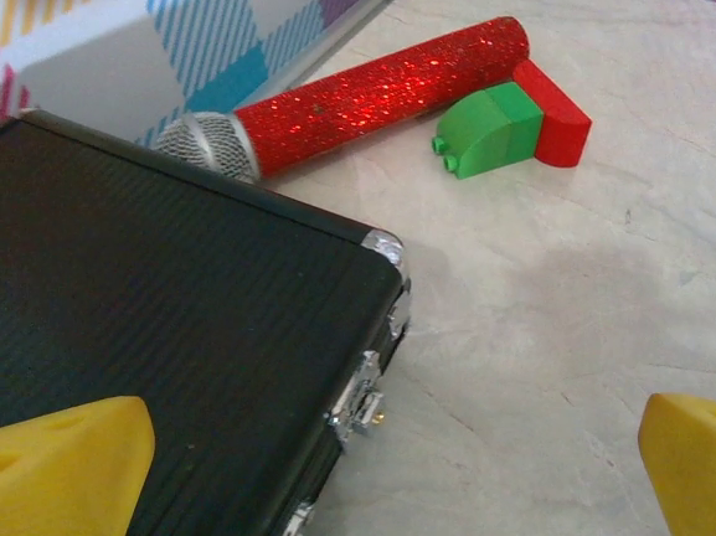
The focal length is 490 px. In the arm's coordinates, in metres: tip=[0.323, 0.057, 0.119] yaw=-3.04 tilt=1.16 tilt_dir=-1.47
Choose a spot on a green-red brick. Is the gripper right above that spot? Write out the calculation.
Green-red brick: pixel (509, 127)
Where the gripper would land: (393, 527)
Gap right in the picture: about 0.063 m
Gap up in the picture: about 0.176 m
Picture right, in the arm's axes = (cos(yaw), sin(yaw)) = (cos(-3.04), sin(-3.04)) = (-0.995, -0.101)
Picture up, in the arm's axes = (-sin(yaw), cos(yaw)) = (0.101, -0.995)
Move = gap right * picture right + gap up * picture up = 0.063 * (-0.995, -0.101) + 0.176 * (0.101, -0.995) = (-0.045, -0.181) m
Target = tip + move = (0.323, 0.057) + (-0.045, -0.181) = (0.278, -0.124) m
Length of the move = sqrt((-0.045)^2 + (-0.181)^2) = 0.187 m
Lined up (within 0.02 m)? 0.187 >= 0.02, so no
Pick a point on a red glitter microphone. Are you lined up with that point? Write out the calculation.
Red glitter microphone: pixel (374, 94)
Where the gripper would land: (393, 527)
Gap right in the picture: about -0.009 m
Gap up in the picture: about 0.202 m
Picture right, in the arm's axes = (cos(yaw), sin(yaw)) = (cos(-3.04), sin(-3.04)) = (-0.995, -0.101)
Picture up, in the arm's axes = (-sin(yaw), cos(yaw)) = (0.101, -0.995)
Move = gap right * picture right + gap up * picture up = -0.009 * (-0.995, -0.101) + 0.202 * (0.101, -0.995) = (0.029, -0.200) m
Target = tip + move = (0.323, 0.057) + (0.029, -0.200) = (0.352, -0.143) m
Length of the move = sqrt(0.029^2 + (-0.200)^2) = 0.202 m
Lined up (within 0.02 m)? 0.202 >= 0.02, so no
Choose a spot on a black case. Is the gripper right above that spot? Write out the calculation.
Black case: pixel (163, 351)
Where the gripper would land: (393, 527)
Gap right in the picture: about -0.067 m
Gap up in the picture: about 0.033 m
Picture right, in the arm's axes = (cos(yaw), sin(yaw)) = (cos(-3.04), sin(-3.04)) = (-0.995, -0.101)
Picture up, in the arm's axes = (-sin(yaw), cos(yaw)) = (0.101, -0.995)
Move = gap right * picture right + gap up * picture up = -0.067 * (-0.995, -0.101) + 0.033 * (0.101, -0.995) = (0.070, -0.026) m
Target = tip + move = (0.323, 0.057) + (0.070, -0.026) = (0.393, 0.031) m
Length of the move = sqrt(0.070^2 + (-0.026)^2) = 0.075 m
Lined up (within 0.02 m)? 0.075 >= 0.02, so no
